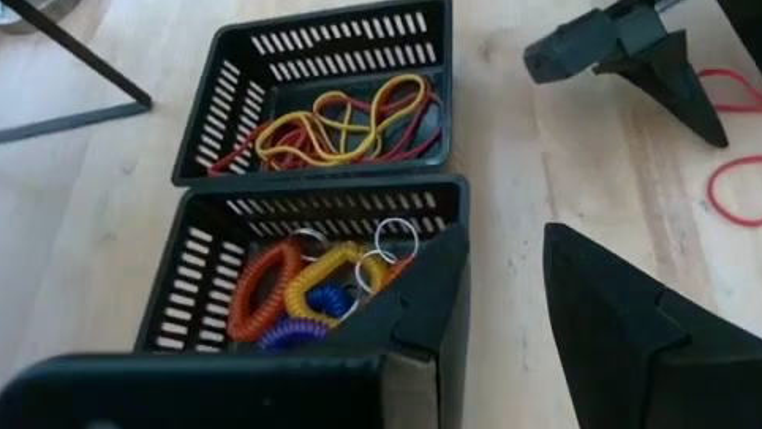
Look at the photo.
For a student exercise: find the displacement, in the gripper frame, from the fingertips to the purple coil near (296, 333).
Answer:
Left by 8.8 cm; down by 11.2 cm; forward by 10.5 cm.
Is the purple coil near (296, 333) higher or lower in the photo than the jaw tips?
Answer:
Lower.
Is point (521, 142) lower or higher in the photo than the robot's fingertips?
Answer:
Higher.
